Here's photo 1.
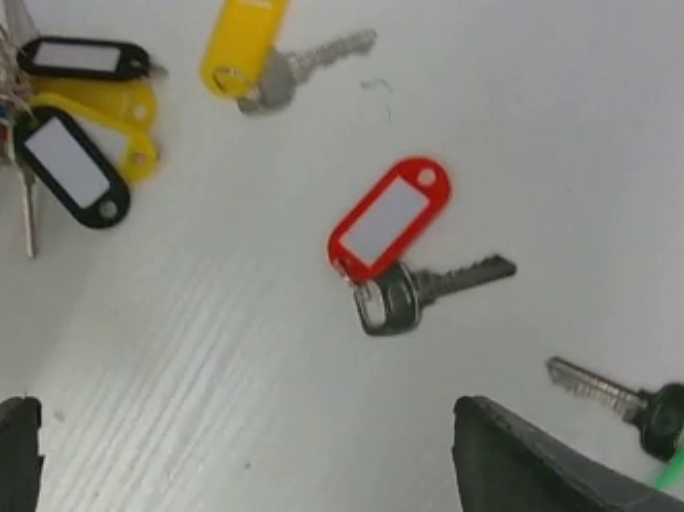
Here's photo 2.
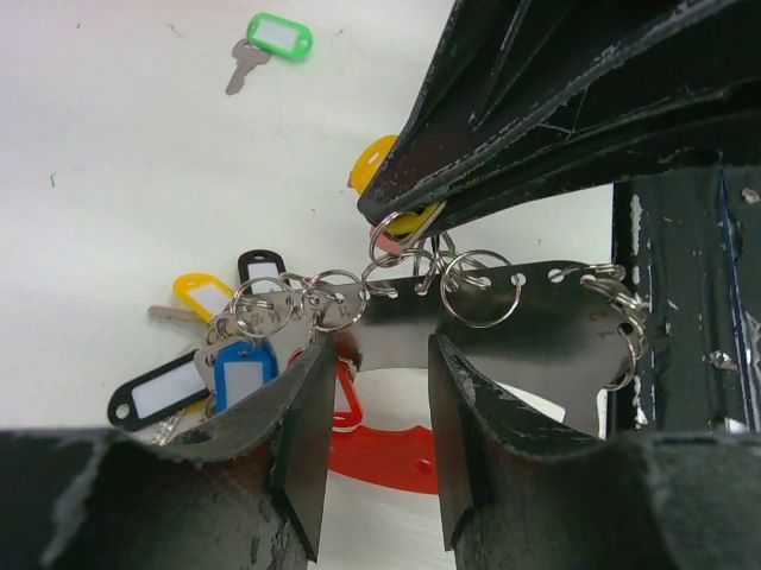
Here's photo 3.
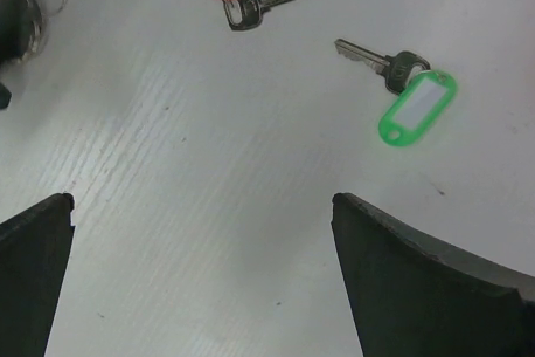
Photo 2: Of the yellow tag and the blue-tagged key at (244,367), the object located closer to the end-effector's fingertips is the blue-tagged key.
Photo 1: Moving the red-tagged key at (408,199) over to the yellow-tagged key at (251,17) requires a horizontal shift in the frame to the left.
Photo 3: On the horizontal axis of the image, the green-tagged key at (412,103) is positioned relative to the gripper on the right.
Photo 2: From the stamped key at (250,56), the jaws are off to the right as seen in the photo.
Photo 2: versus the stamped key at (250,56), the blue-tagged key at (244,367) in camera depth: closer
